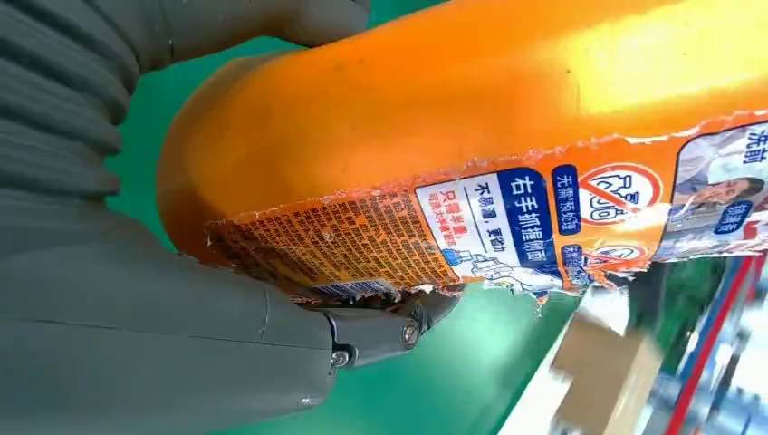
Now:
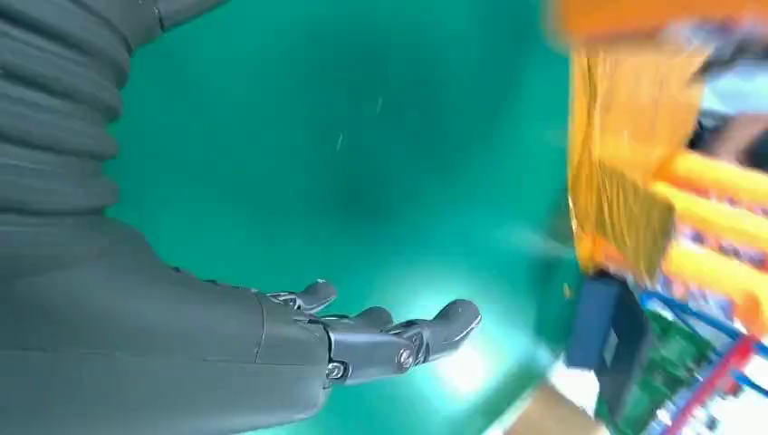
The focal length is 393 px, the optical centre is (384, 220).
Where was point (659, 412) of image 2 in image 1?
[691, 332]
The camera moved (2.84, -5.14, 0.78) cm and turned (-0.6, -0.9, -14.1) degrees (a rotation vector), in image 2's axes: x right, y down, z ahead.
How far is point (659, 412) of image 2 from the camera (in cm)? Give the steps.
In image 1: (691, 332)
Lens distortion: small
Without the rotation = (691, 332) rotated by (0.6, 0.9, 14.1) degrees = (663, 402)
Shift in y = 402 - 412 = -10 px
Pixels from centre = 402 - 220 = 182 px
Depth = (focal length × move down - pixels from centre × move ahead) / shift = (393 × (-5.14) - 182 × 0.78) / (-10) = (-2020.02 - 141.96) / (-10) = -2161.98 / (-10) = 216.2 cm
